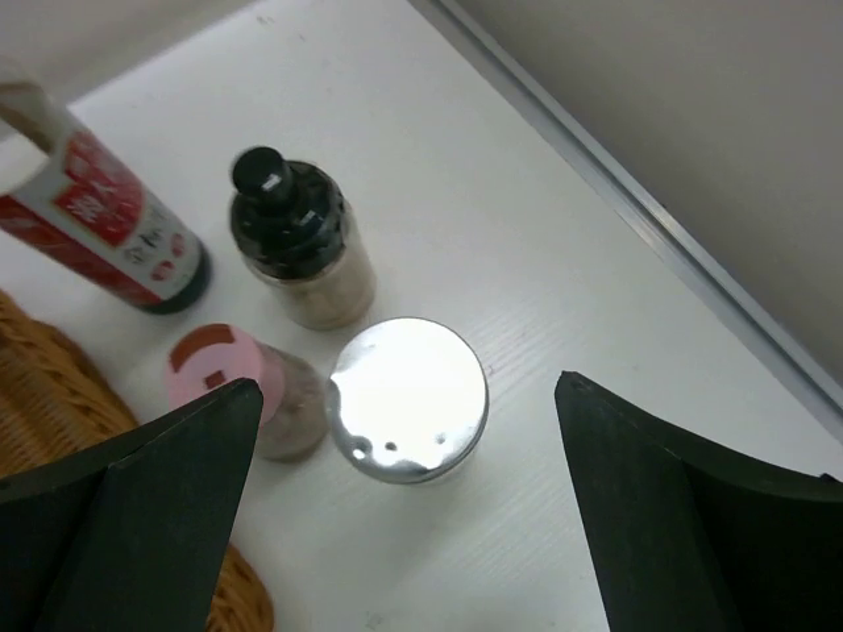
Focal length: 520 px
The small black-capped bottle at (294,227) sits 13 centimeters from the gripper's fingertips.
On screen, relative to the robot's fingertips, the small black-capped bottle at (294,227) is higher.
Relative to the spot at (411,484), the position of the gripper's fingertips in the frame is higher.
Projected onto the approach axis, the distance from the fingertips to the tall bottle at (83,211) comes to 12 centimeters.
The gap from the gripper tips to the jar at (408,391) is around 3 centimeters.
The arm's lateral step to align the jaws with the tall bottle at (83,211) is 16 centimeters left.
